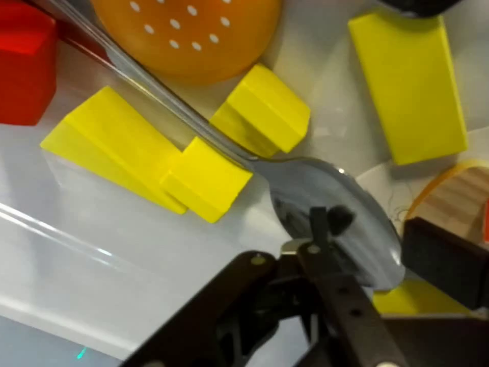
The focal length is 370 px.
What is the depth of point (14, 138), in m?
0.201
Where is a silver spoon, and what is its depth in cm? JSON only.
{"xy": [310, 184], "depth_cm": 16.3}
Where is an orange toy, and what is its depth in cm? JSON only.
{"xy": [197, 40], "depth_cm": 13.6}
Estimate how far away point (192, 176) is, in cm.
16.5
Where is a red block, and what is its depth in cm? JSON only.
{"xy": [14, 29], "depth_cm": 14.5}
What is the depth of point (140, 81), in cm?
16.8
